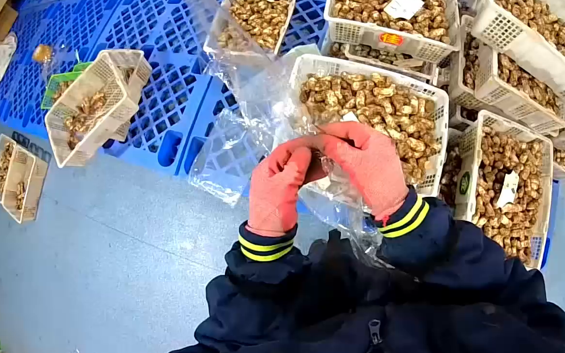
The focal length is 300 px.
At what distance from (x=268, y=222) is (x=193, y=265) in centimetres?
115.9

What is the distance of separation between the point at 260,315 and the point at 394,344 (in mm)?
168

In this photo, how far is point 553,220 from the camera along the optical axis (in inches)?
44.91

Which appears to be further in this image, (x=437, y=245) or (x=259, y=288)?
(x=259, y=288)

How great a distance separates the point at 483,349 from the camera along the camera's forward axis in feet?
0.522

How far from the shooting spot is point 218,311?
0.315 meters

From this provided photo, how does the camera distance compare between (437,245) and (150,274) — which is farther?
(150,274)

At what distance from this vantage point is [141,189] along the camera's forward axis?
142.5cm

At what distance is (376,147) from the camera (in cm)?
32.5

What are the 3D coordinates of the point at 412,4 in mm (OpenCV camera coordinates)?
(418, -593, 814)

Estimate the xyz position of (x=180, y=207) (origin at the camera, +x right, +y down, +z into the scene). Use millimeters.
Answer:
(-499, 142, 1392)

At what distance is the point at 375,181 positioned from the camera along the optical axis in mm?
317

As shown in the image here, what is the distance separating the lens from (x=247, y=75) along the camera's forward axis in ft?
4.149

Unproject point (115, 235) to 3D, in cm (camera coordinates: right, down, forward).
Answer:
(-91.3, 29.9, 140.6)

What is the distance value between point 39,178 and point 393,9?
82.98 inches

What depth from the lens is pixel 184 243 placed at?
136.6 centimetres

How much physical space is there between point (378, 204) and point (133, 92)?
138.7cm

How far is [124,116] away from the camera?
117.9 cm

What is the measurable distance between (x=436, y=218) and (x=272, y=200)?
0.613ft

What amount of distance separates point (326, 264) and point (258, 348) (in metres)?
0.296
